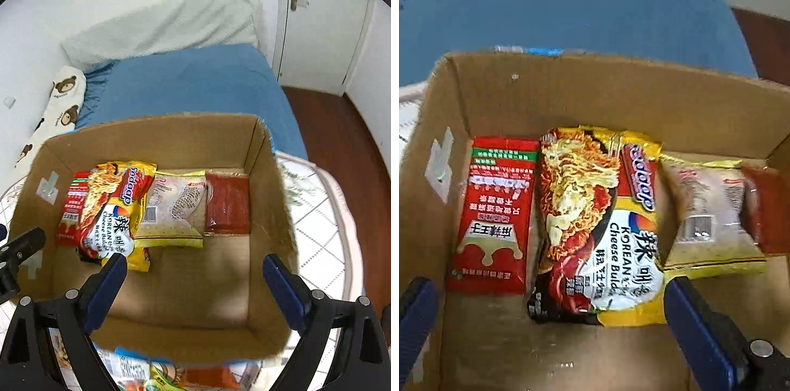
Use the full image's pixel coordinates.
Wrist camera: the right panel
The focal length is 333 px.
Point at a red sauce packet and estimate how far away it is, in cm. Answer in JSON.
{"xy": [493, 222], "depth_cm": 26.2}
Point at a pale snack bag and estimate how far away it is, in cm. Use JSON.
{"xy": [710, 222], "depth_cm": 23.1}
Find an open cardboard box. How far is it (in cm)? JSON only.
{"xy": [656, 81], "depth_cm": 23.3}
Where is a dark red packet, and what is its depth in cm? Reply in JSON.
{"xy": [772, 211], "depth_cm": 26.5}
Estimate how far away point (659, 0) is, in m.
0.868
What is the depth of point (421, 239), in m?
0.201
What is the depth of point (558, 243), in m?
0.233
